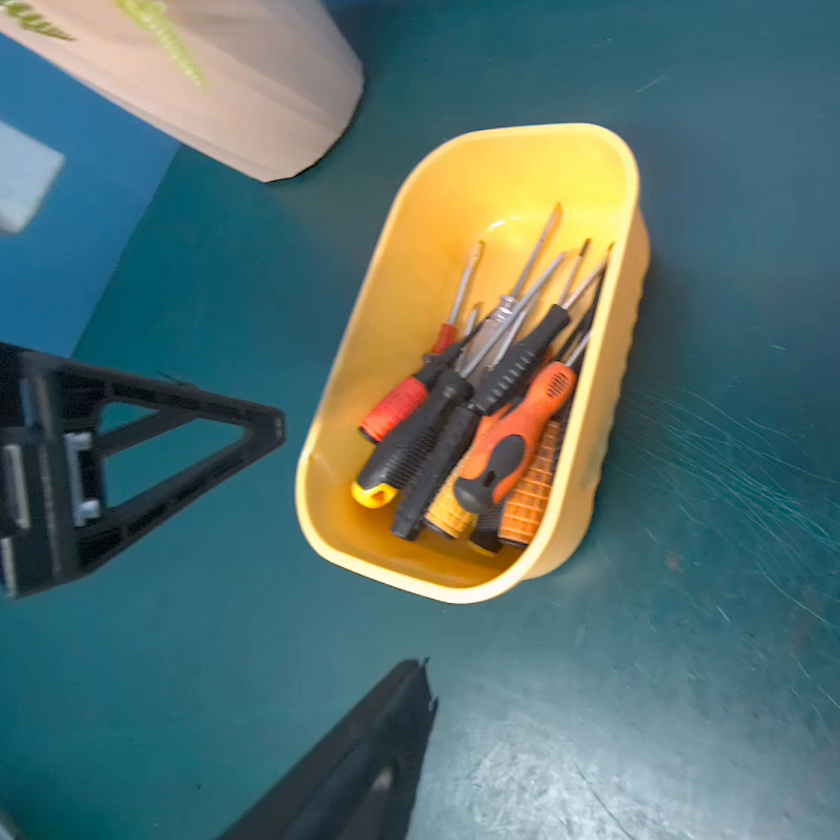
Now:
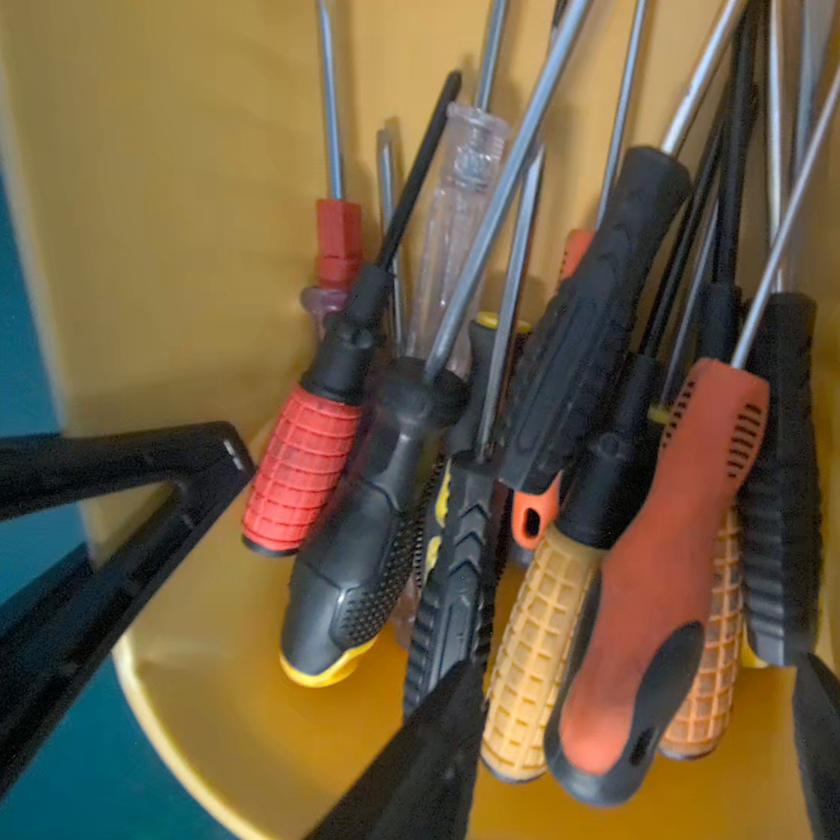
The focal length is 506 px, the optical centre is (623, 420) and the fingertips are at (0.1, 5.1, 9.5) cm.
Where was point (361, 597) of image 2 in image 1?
[401, 460]
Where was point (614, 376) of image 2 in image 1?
[524, 373]
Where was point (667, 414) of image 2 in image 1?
[535, 379]
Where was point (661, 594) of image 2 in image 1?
[512, 430]
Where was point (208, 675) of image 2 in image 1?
[328, 492]
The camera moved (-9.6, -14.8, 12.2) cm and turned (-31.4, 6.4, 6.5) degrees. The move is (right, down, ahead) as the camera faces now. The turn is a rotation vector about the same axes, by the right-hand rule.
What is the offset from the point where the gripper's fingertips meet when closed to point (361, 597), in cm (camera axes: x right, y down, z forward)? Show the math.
In image 1: (401, 460)
Lens distortion: small
Corrected for the turn = (401, 460) rotated by (31.4, -6.4, -6.5) degrees = (290, 192)
Disparity in y = 192 - 597 = -405 px
Pixels from centre = 192 - 420 = -228 px
Depth = (focal length * move down - pixels from centre * move ahead) / disparity = (506 * (-14.8) - (-228) * 12.2) / (-405) = (-7488.8 - (-2781.6)) / (-405) = -4707.2 / (-405) = 11.6 cm
Right of the camera: about -6.0 cm
Down from the camera: about 3.8 cm
From the fingertips = (right, down, depth) - fingertips = (-6.0, 3.8, 11.6) - (0.1, 5.1, 9.5) = (-6.1, -1.3, 2.1) cm
Would the fingertips close on that exact spot? no
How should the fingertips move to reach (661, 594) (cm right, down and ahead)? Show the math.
In image 1: (512, 430)
Lens distortion: small
Corrected for the turn = (512, 430) rotated by (31.4, -6.4, -6.5) degrees = (412, 140)
Disparity in y = 140 - 594 = -454 px
Pixels from centre = 140 - 420 = -280 px
Depth = (focal length * move down - pixels from centre * move ahead) / disparity = (506 * (-14.8) - (-280) * 12.2) / (-454) = (-7488.8 - (-3416)) / (-454) = -4072.8 / (-454) = 9.0 cm
Right of the camera: about 0.7 cm
Down from the camera: about 2.9 cm
From the fingertips = (right, down, depth) - fingertips = (0.7, 2.9, 9.0) - (0.1, 5.1, 9.5) = (0.6, -2.2, -0.5) cm
Would the fingertips close on that exact spot? no
